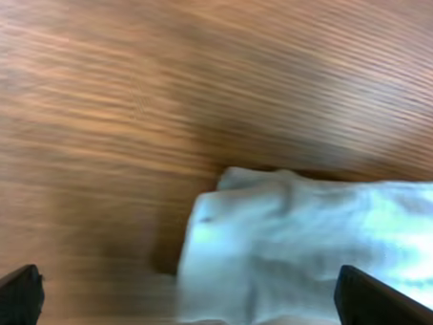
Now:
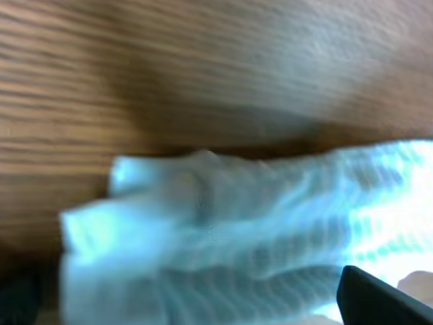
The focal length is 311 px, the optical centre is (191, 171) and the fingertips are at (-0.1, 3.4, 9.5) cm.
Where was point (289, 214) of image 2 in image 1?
[345, 228]
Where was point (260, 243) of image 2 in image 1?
[321, 249]
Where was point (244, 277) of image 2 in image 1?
[306, 276]
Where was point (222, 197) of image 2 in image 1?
[299, 202]
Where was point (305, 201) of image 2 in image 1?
[359, 219]
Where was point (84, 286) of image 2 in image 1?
[198, 254]
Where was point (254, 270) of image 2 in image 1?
[314, 271]
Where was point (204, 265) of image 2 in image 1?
[276, 257]
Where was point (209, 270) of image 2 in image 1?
[279, 262]
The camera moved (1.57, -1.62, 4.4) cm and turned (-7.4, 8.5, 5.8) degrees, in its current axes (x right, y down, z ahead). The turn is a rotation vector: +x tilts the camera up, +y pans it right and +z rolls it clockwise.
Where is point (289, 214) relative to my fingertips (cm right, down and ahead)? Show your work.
Match in image 1: (345, 228)
Lens distortion: small
Corrected for the turn = (345, 228) rotated by (7.4, -8.5, -5.8) degrees = (292, 173)
Disparity in y = 173 − 214 = -41 px
Pixels from centre = 173 − 171 = 2 px
Depth = (focal length × move down − pixels from centre × move ahead) ÷ disparity = (311 × (-1.62) − 2 × 4.4) ÷ (-41) = (-503.82 − 8.8) ÷ (-41) = -512.62 ÷ (-41) = 12.5 cm
Right of the camera = (x − centre x) × depth ÷ focal length = (289 − 191) × 12.5 ÷ 311 = 3.9 cm
Down from the camera = (y − centre y) × depth ÷ focal length = (214 − 171) × 12.5 ÷ 311 = 1.7 cm
From the fingertips = (right, down, depth) − fingertips = (3.9, 1.7, 12.5) − (-0.1, 3.4, 9.5) = (4.0, -1.7, 3.0) cm
Would the fingertips close on that exact spot? no
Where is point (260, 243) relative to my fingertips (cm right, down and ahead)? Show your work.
Match in image 1: (321, 249)
Lens distortion: small
Corrected for the turn = (321, 249) rotated by (7.4, -8.5, -5.8) degrees = (272, 194)
Disparity in y = 194 − 243 = -49 px
Pixels from centre = 194 − 171 = 23 px
Depth = (focal length × move down − pixels from centre × move ahead) ÷ disparity = (311 × (-1.62) − 23 × 4.4) ÷ (-49) = (-503.82 − 101.2) ÷ (-49) = -605.02 ÷ (-49) = 12.3 cm
Right of the camera = (x − centre x) × depth ÷ focal length = (260 − 191) × 12.3 ÷ 311 = 2.7 cm
Down from the camera = (y − centre y) × depth ÷ focal length = (243 − 171) × 12.3 ÷ 311 = 2.8 cm
From the fingertips = (right, down, depth) − fingertips = (2.7, 2.8, 12.3) − (-0.1, 3.4, 9.5) = (2.8, -0.6, 2.8) cm
Would the fingertips close on that exact spot? no
